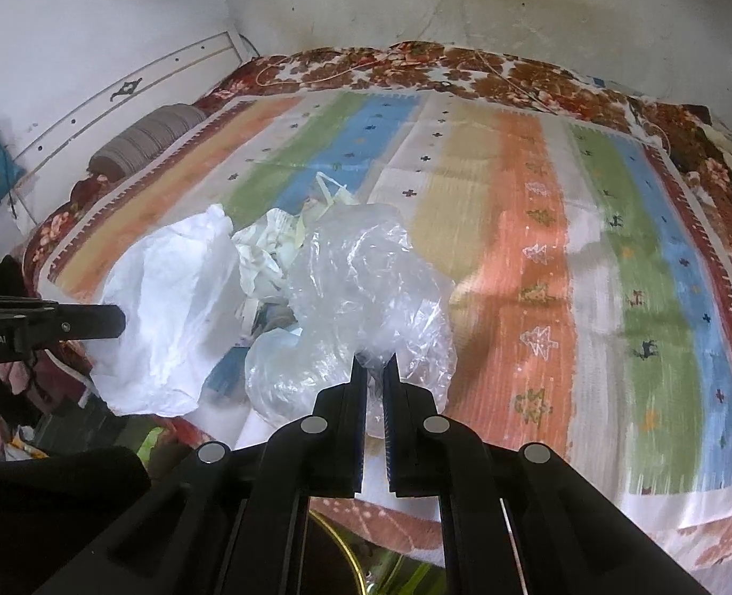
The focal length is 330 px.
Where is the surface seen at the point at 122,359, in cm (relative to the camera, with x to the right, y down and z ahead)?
(-14.3, 3.8, 15.1)

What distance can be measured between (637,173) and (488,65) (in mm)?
598

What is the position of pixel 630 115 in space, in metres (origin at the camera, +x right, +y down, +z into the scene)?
(0.768, -0.515, 0.602)

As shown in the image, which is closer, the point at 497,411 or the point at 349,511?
the point at 349,511

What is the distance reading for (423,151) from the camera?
53.7 cm

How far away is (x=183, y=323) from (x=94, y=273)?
1.511 ft

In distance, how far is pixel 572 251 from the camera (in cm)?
36.9

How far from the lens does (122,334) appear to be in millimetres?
150

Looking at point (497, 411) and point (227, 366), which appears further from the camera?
point (227, 366)

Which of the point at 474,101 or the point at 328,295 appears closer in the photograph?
the point at 328,295

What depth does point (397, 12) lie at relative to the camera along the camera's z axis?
0.824 m

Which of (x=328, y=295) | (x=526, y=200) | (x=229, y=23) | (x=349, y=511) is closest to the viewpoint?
(x=328, y=295)

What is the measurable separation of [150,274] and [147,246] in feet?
0.051

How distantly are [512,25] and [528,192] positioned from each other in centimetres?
80.6

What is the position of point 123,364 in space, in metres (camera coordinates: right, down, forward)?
(-0.143, 0.041, 0.152)

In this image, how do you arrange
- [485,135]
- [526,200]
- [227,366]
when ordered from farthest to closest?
[485,135]
[526,200]
[227,366]

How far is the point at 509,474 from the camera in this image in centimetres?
6.3

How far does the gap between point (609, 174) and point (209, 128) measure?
3.339 ft

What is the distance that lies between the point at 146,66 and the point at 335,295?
1.336 meters

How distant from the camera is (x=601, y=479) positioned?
0.198m

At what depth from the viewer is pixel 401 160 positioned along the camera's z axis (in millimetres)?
520

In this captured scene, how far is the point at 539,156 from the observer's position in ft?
1.682

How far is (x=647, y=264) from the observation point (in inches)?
13.30
